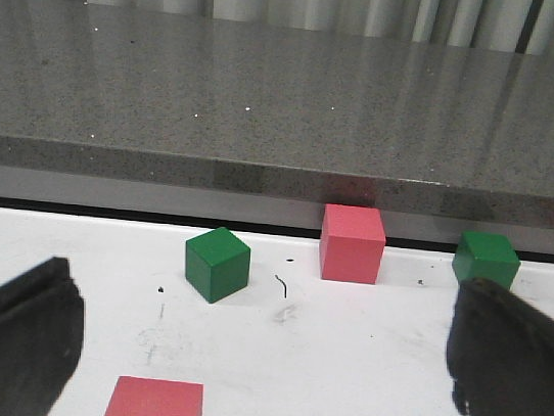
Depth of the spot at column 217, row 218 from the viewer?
601 millimeters
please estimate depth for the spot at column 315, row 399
421 millimeters
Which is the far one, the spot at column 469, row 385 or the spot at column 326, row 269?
The spot at column 326, row 269
